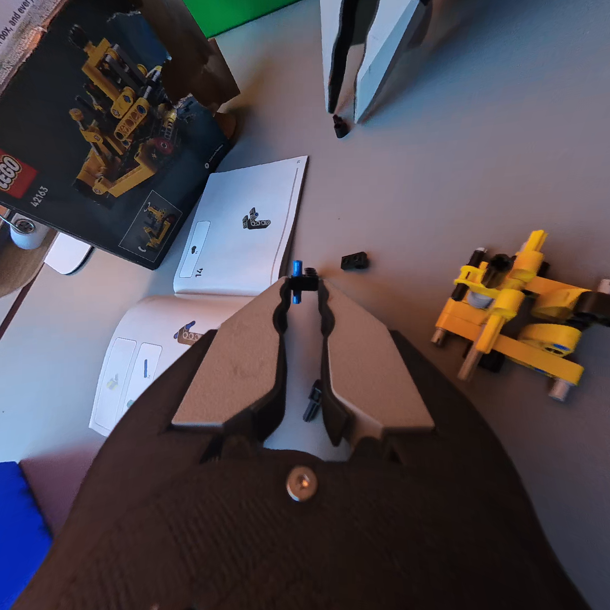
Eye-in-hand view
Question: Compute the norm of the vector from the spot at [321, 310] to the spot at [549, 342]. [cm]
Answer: 9.3 centimeters.

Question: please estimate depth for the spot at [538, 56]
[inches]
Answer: 6.1 inches.

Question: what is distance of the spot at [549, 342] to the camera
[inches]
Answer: 3.9 inches.

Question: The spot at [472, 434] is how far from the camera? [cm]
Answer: 6.2 centimeters.

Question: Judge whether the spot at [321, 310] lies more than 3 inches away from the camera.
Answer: Yes.

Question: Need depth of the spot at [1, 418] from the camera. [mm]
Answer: 261 millimeters.

